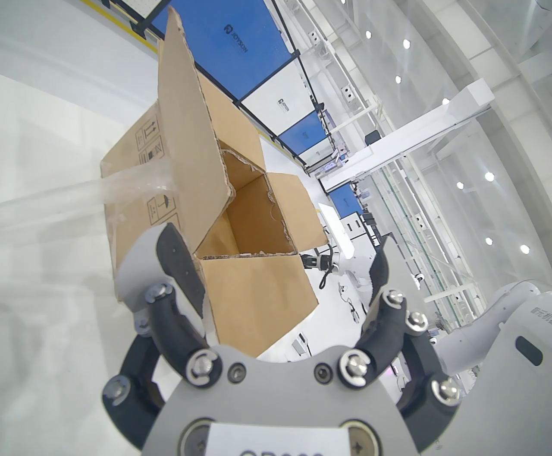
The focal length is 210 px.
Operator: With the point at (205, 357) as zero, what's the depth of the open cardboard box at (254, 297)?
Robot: Around 20.9 cm deeper.
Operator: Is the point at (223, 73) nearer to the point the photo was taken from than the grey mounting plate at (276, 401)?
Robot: no
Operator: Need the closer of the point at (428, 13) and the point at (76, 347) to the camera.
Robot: Should be the point at (76, 347).
